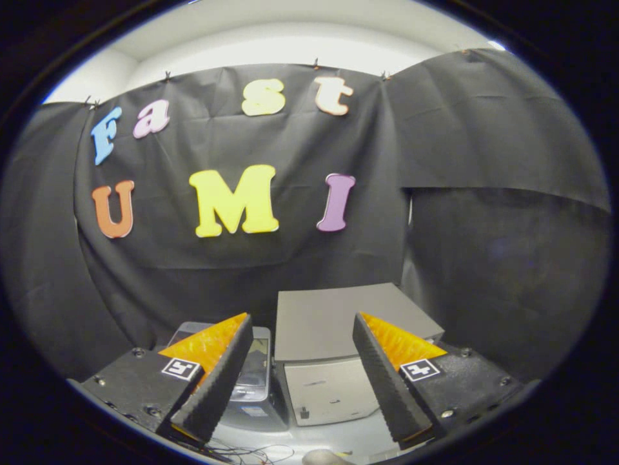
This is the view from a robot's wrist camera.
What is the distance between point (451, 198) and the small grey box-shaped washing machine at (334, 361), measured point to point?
0.716 metres
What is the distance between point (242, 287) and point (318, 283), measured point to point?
0.363 metres
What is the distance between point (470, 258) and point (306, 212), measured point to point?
0.686 metres
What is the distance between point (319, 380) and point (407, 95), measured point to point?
1.272 metres
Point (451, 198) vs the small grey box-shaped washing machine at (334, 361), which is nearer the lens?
the small grey box-shaped washing machine at (334, 361)
